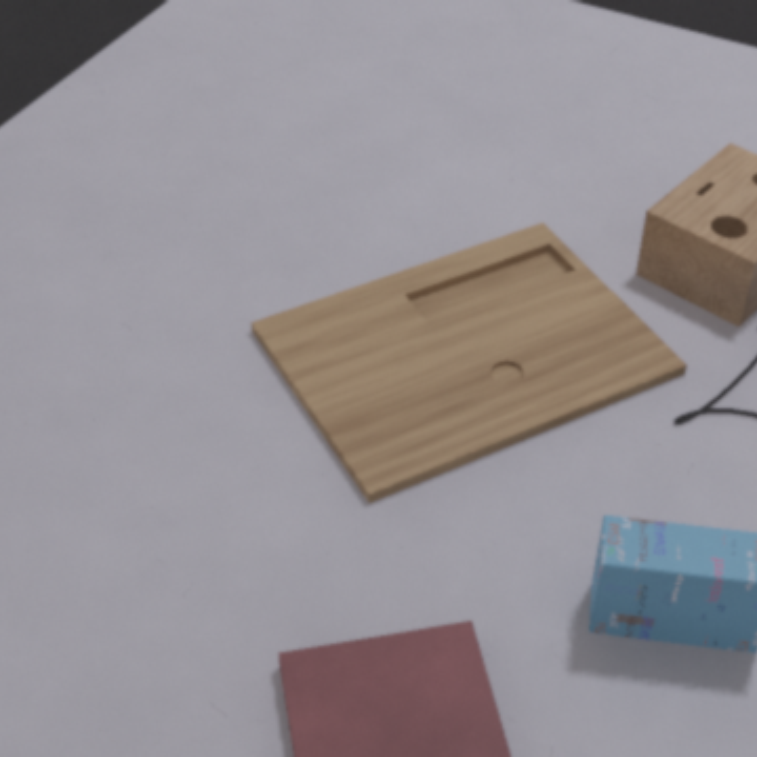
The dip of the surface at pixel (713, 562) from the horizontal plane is 0°.
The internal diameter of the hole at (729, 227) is 2.2 centimetres.
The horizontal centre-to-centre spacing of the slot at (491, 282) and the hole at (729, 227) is 14.1 centimetres.
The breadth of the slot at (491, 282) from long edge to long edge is 3.0 centimetres.
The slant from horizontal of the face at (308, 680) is 0°.
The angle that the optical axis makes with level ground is 44°.
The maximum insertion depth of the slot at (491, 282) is 0.7 centimetres.
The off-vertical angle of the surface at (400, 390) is 90°.
